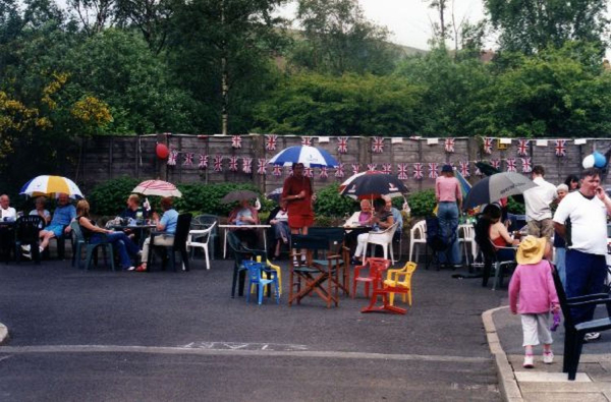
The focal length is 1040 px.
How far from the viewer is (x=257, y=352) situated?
10.6m

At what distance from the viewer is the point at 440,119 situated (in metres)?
39.3

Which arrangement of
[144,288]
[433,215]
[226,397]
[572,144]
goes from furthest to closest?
[572,144] → [433,215] → [144,288] → [226,397]

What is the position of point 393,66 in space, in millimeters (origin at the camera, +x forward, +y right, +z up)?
(60469, 5136, 7838)

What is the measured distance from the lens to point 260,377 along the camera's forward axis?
366 inches

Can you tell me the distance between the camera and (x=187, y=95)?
1492 inches

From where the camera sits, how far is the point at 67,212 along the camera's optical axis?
2200cm

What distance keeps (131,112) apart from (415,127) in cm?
1087

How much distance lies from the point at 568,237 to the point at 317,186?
14.4 meters

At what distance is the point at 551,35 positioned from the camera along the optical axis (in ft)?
154

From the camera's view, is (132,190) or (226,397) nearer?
(226,397)

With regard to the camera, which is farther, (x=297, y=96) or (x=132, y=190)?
(x=297, y=96)

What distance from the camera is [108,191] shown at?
24.3 m

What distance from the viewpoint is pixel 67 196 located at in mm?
22000

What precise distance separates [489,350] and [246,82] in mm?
29054

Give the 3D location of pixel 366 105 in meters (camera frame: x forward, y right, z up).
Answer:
(37.53, 2.19, 3.46)

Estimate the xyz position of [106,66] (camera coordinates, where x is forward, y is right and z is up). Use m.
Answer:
(35.41, -6.80, 4.59)

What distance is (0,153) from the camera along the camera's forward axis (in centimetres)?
2428

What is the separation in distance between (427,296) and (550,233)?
209cm

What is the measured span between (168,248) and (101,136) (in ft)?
22.8

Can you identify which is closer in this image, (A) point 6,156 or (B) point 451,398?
(B) point 451,398

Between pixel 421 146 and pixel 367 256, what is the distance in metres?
4.96

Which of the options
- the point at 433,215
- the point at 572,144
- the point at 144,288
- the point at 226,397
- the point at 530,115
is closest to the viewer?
the point at 226,397
